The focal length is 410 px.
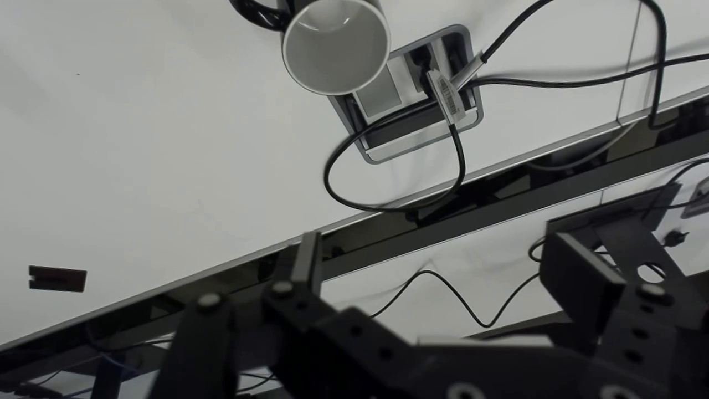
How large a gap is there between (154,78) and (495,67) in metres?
0.368

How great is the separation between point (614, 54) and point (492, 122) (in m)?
0.152

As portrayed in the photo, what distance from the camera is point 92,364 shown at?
960 millimetres

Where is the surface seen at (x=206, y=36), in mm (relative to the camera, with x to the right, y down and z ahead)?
(-138, -153, 381)

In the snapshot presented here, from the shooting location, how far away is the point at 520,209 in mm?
730

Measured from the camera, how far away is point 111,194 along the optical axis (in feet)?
1.739

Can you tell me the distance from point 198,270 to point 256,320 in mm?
662

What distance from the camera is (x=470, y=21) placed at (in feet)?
1.354

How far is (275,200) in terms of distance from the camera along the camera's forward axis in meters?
0.596

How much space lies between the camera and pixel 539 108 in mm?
531

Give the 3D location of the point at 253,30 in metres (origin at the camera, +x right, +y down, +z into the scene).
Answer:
(-0.095, -0.160, 0.385)

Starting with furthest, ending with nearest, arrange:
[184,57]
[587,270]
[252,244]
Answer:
[252,244] → [184,57] → [587,270]

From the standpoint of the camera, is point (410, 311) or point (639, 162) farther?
point (410, 311)

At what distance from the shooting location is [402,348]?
0.087 metres

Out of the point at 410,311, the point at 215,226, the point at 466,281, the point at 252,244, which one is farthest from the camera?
the point at 410,311

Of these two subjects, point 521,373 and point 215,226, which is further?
point 215,226

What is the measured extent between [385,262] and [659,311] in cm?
69.5

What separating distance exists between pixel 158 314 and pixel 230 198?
460 millimetres

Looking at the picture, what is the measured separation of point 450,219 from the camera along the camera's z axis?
0.758 metres

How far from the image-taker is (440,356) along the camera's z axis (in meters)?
0.088

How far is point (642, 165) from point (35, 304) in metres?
1.076

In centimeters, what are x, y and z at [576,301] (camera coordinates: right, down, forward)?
(7.5, 3.4, 13.7)

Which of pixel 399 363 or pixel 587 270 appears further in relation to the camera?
pixel 587 270
